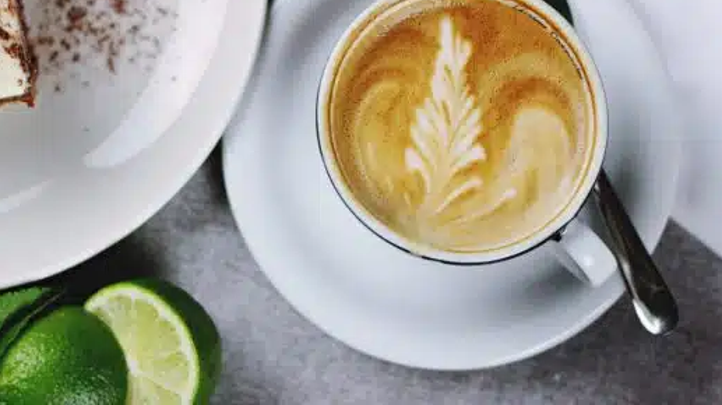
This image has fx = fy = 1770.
Along the viewing direction, how far away is point (425, 239) (centimetres)? Just the number.

58.5

Please report the distance between the lens and the spoon handle @ (636, 263). I need it in centimetres. Just the number.

59.5

Say the depth of point (50, 105). I need it in centimetres. Just the number.

65.5

At what distance from the camera does the cappuccino cup @ (467, 124) appear (centimetres)? Just the number.

58.2

Range to the white coffee cup @ (562, 225) (centimetres)? Just the number.

57.6

What's the depth to point (381, 263) (centimetres)? Just the number.

62.0

What's the camera's distance to point (703, 138) (centimetres)? Just the number.

65.7

